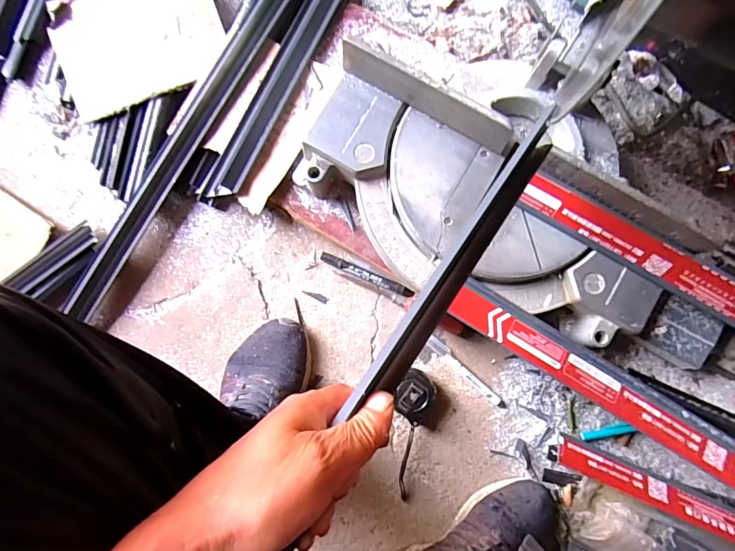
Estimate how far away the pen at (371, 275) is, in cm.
61.8
